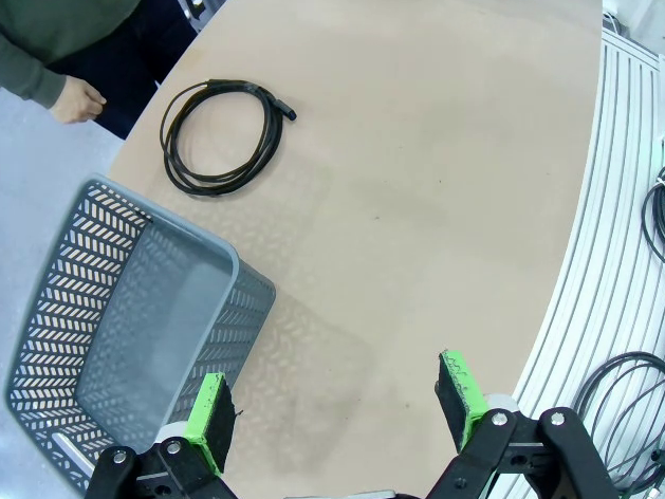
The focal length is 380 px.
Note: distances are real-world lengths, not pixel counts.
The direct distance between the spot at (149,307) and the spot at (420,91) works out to 43.3 centimetres.
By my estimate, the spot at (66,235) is 35.3 centimetres from the camera.
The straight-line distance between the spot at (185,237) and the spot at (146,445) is 26.9 centimetres.
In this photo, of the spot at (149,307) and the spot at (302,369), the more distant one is the spot at (149,307).
